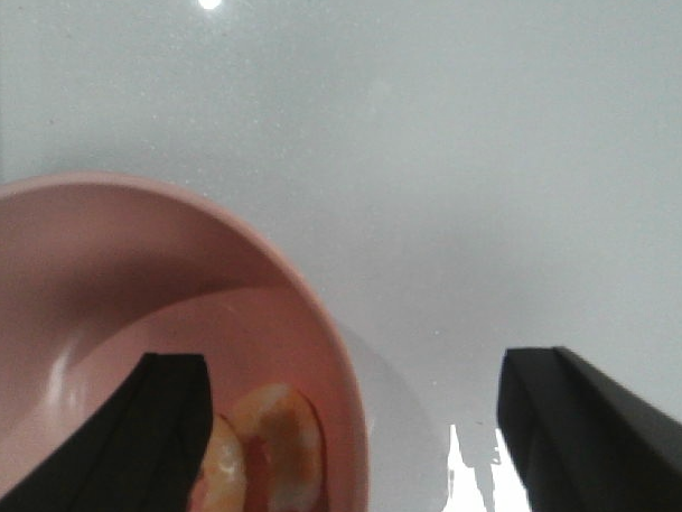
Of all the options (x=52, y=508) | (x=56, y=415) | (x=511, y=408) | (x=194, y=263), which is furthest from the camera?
(x=56, y=415)

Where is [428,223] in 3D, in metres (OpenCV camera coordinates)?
(0.030, -0.011, 0.186)

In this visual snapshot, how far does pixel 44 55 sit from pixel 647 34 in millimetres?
210

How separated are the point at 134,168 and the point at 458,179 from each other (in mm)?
113

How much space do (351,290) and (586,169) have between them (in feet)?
0.288

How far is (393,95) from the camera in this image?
0.189m

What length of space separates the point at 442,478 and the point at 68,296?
130 mm

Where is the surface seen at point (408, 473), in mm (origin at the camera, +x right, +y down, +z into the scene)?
(22, 71, 183)

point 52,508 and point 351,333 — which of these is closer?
point 52,508

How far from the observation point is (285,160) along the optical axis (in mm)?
191

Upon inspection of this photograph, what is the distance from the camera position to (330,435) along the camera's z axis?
0.505 ft

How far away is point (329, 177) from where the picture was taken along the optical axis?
19.0cm

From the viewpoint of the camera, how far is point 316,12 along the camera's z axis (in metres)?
0.193

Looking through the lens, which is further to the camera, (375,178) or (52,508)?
(375,178)

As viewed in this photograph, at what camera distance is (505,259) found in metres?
0.183

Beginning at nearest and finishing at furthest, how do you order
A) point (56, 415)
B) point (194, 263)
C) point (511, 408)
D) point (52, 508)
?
point (52, 508) < point (511, 408) < point (194, 263) < point (56, 415)

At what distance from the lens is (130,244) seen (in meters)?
0.152

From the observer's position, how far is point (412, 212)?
0.187 m

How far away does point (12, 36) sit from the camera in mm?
201

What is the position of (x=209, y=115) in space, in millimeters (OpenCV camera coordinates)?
(-46, -49, 194)

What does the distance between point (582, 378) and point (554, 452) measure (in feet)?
0.049

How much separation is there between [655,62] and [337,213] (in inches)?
4.60

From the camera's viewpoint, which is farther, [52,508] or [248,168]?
[248,168]
